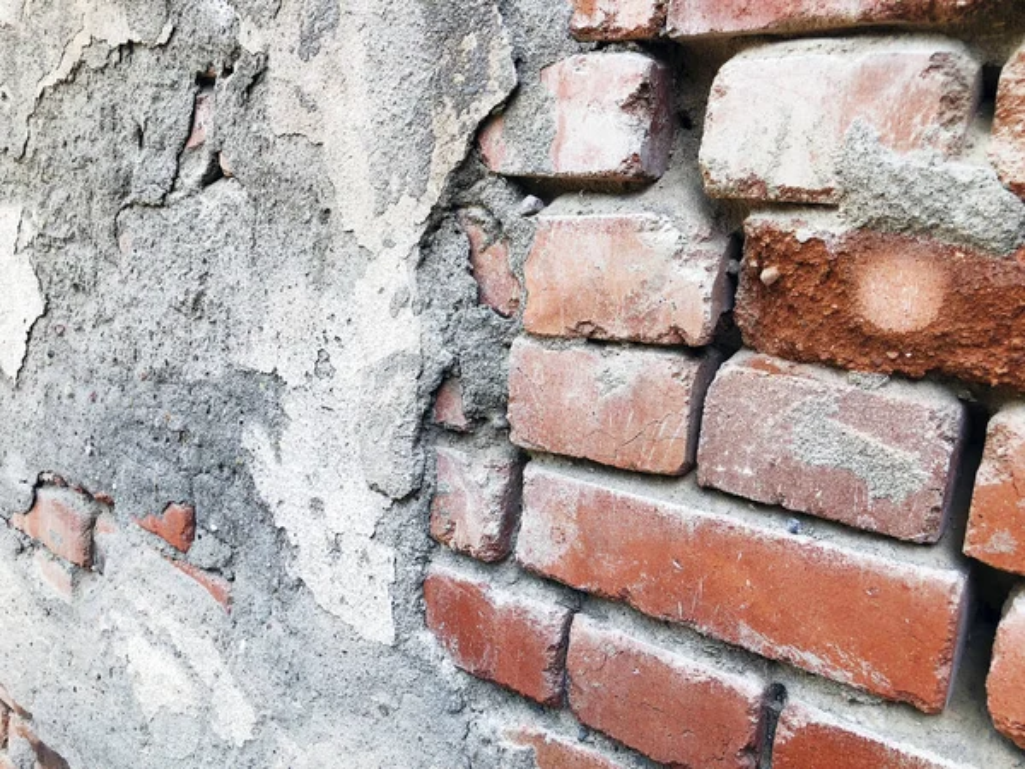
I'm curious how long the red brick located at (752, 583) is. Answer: Best guess, 215 mm.
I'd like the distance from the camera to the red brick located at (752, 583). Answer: I'd estimate 572 mm.
